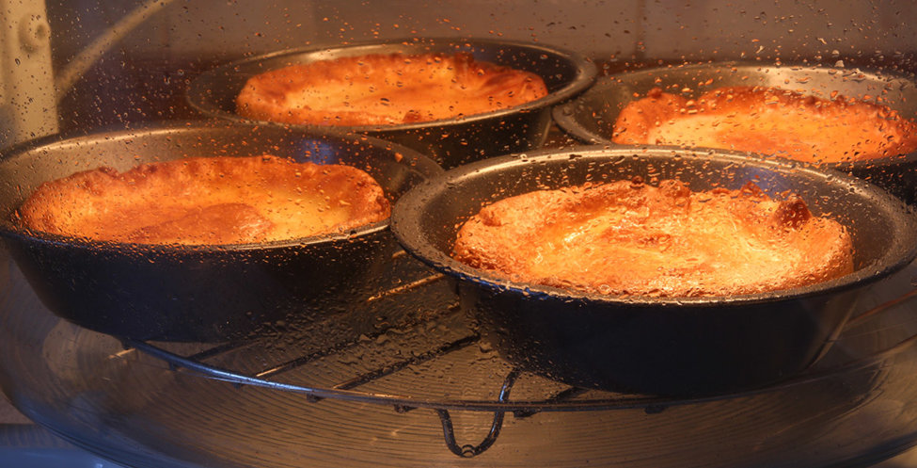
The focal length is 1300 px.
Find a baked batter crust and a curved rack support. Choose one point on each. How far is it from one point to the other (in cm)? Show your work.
Baked batter crust: at (656, 239), depth ≈ 35.2 cm
Curved rack support: at (493, 427), depth ≈ 35.2 cm
Offset across the image ≈ 6.7 cm
Depth offset = 35.2 - 35.2 = 0.0 cm
Straight-line distance = √(offset across the image² + depth offset²) = √(6.7² + 0.0²) = 6.7 cm
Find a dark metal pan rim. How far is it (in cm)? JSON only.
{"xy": [408, 43], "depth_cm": 37.1}
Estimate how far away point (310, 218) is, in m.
0.373
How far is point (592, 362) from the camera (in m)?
0.321
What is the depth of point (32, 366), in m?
0.389
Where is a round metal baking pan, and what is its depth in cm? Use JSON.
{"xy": [427, 134], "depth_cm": 38.6}
